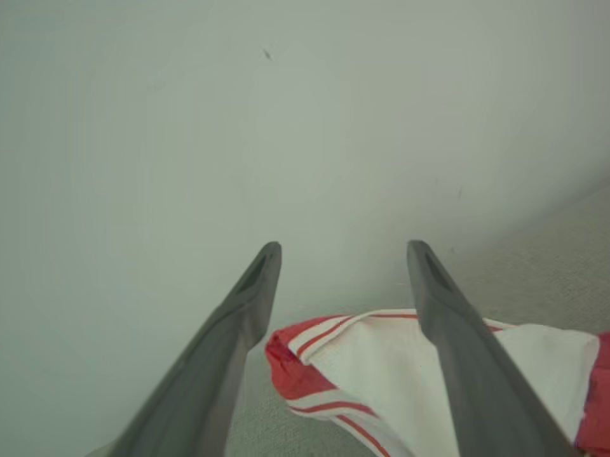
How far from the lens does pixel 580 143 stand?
0.427 meters

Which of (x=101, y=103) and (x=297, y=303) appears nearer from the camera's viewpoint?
(x=101, y=103)

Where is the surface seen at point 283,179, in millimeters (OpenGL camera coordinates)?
(-23, 57, -370)

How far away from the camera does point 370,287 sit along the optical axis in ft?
1.486

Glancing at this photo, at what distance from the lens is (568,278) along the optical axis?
23.8cm

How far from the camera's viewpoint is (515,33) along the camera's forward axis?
0.349m

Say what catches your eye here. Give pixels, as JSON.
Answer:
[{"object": "sleeve", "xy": [365, 362]}]

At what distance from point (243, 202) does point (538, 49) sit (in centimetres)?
41.9

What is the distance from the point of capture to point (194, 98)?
32.5cm

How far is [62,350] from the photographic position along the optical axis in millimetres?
400

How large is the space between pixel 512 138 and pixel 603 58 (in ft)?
0.571

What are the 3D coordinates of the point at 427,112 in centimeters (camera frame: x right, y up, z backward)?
(15.1, 14.3, -36.8)

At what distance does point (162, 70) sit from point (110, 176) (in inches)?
4.73

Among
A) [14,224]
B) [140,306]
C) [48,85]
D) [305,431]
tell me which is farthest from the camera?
[140,306]

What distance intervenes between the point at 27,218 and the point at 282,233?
265 mm

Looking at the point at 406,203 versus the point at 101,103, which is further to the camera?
the point at 406,203

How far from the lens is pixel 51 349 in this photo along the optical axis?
1.303ft

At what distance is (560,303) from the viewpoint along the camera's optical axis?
221mm
